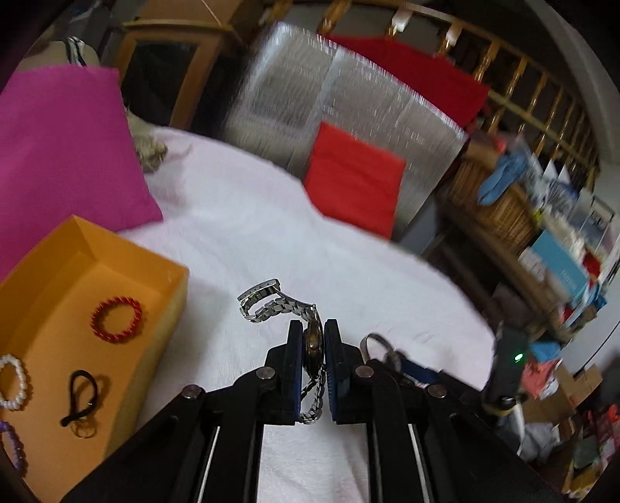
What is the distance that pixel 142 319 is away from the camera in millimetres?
214

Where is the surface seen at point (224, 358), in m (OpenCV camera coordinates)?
(-0.093, 0.102, 0.235)

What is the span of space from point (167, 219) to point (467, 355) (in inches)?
28.35

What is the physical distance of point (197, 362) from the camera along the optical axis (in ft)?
0.705

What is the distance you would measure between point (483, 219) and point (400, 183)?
42.3 centimetres

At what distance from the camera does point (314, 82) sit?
28.42 inches

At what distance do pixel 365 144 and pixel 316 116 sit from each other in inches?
9.14

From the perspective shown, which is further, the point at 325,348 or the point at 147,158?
the point at 147,158

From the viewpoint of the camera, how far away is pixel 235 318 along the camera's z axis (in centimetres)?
28.2

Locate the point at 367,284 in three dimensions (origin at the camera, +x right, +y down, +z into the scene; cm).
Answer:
(12.1, 3.9, 49.1)

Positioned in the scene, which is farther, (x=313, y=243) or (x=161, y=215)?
(x=313, y=243)

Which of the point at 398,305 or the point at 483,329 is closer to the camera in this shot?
the point at 398,305

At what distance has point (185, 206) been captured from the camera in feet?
1.482

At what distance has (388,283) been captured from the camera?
536 mm

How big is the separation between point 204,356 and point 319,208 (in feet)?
2.109

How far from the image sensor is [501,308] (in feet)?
2.669

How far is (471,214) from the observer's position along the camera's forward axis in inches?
29.93

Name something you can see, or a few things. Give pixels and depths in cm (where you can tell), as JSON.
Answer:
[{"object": "purple bead bracelet", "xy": [17, 445]}, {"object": "black hair tie", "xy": [80, 402]}, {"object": "metal wristwatch", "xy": [279, 304]}, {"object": "orange box", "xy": [171, 310], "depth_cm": 20.2}, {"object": "wicker basket", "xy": [492, 209], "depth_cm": 68.1}, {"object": "red bead bracelet", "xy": [116, 319]}]
